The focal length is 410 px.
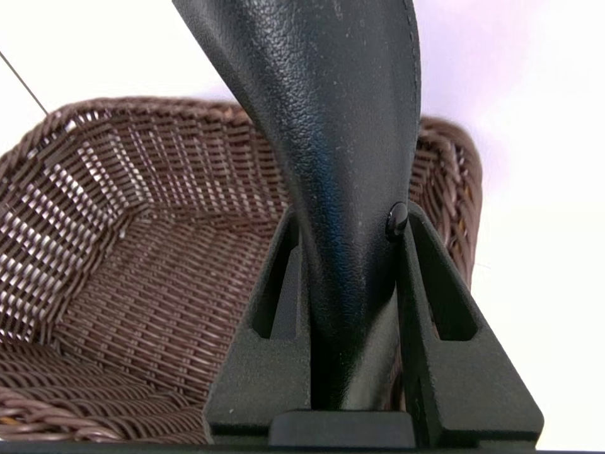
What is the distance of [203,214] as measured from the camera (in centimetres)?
33.9

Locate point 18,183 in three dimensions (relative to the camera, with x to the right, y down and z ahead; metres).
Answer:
(-0.190, -0.029, 0.277)

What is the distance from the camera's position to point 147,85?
1.123 feet

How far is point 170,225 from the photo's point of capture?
0.342 meters

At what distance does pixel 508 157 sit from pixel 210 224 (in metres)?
0.224

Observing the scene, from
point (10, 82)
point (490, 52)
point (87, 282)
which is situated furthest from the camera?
point (10, 82)

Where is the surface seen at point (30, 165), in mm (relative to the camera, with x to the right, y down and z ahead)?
(-186, -42, 283)

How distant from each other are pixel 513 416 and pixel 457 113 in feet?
0.563

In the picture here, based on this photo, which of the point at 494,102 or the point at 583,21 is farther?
the point at 494,102

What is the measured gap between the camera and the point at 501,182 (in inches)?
8.59

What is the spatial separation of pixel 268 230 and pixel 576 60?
0.220 meters

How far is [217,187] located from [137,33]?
4.96 inches

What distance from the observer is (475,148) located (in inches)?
7.88

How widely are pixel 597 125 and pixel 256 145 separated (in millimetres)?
184

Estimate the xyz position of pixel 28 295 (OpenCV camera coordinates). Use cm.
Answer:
(-18.5, 4.6, 27.9)

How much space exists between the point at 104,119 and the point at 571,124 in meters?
0.302

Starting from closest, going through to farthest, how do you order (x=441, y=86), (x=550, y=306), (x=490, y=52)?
1. (x=490, y=52)
2. (x=441, y=86)
3. (x=550, y=306)

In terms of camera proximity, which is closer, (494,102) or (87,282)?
(494,102)

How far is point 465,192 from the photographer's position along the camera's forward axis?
0.187 metres

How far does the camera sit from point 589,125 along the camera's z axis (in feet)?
0.566

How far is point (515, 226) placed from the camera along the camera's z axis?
233 millimetres

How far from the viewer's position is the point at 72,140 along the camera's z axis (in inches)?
11.93

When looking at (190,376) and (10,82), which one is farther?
(10,82)
